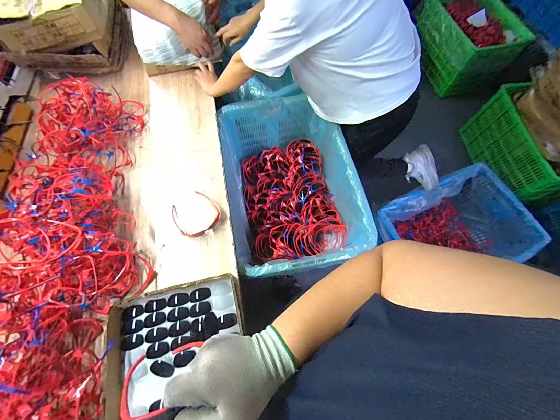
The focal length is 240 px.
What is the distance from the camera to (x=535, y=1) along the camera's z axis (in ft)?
4.995

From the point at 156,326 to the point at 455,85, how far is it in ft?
7.455

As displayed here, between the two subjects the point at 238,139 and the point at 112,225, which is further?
the point at 238,139

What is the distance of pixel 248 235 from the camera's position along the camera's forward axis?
3.267ft

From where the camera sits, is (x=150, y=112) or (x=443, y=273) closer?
(x=443, y=273)

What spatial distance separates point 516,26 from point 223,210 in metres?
2.350

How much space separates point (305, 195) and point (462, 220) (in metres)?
1.118

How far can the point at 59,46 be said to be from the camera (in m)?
0.846

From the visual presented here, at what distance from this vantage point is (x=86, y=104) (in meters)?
0.748

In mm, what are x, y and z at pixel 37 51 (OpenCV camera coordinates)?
(-849, -555, 851)

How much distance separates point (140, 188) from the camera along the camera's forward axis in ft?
2.599

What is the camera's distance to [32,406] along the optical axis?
19.29 inches

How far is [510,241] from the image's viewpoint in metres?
1.308

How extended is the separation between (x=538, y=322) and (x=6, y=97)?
135.0 centimetres

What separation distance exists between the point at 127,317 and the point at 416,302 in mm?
683

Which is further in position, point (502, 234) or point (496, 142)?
point (496, 142)

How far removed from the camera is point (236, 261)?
701 mm

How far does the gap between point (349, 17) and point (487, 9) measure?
1859 millimetres

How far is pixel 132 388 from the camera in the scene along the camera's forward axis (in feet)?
1.891

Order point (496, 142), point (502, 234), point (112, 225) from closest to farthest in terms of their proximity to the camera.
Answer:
point (112, 225) < point (502, 234) < point (496, 142)

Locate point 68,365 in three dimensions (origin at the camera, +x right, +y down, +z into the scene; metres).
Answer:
(-0.505, 0.371, 0.580)

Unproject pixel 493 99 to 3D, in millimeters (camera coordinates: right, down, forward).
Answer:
(1330, -687, 1514)

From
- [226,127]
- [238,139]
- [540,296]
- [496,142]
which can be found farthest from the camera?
[496,142]
